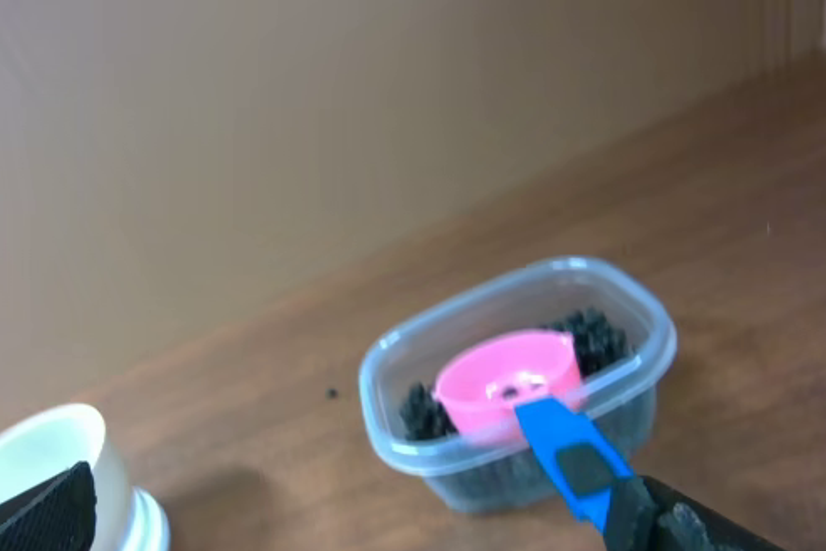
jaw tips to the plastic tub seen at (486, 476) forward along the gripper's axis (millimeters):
136
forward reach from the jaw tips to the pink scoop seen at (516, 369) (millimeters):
198
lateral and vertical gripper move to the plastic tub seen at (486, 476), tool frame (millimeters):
62 right, then 118 down
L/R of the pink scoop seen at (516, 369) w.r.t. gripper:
right
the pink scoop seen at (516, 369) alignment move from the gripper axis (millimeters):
89 right, then 95 down
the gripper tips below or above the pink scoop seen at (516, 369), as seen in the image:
below
